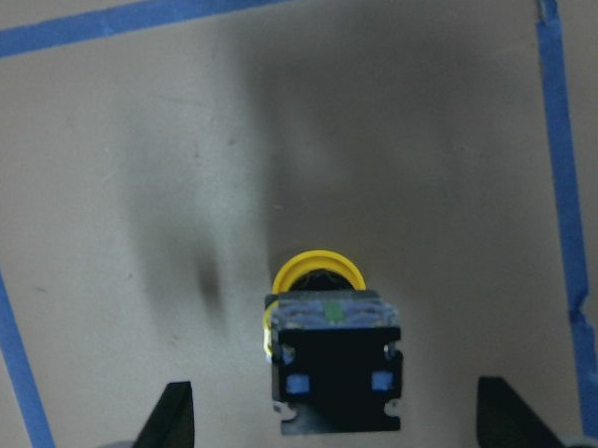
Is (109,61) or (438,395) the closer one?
(109,61)

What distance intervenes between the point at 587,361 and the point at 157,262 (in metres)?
0.196

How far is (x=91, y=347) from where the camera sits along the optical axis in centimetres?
20.1

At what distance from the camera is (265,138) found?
191 mm

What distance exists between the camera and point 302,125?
0.627ft

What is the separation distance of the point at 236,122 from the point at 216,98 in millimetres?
12

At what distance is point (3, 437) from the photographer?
20.6cm

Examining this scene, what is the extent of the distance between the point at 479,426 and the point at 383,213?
0.288 ft

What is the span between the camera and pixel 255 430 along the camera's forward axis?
210 millimetres

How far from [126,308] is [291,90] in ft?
0.379

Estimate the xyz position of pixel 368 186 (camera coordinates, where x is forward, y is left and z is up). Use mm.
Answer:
(196, -29, 16)

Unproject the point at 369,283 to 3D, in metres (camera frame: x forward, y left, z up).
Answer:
(0.201, -0.030, -0.026)

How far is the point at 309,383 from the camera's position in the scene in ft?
0.399

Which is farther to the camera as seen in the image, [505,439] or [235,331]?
[235,331]

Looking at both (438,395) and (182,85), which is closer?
(182,85)

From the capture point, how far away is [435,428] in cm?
21.3

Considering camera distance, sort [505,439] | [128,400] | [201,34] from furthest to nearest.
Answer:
[128,400]
[201,34]
[505,439]

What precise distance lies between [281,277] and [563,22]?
155 millimetres

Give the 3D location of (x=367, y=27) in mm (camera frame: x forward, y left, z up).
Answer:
(186, -27, 79)

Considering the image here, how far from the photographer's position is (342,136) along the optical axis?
0.631 feet

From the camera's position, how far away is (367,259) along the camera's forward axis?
20.0 cm

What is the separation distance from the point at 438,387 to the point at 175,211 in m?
0.140

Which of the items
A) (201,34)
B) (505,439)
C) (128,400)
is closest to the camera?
(505,439)
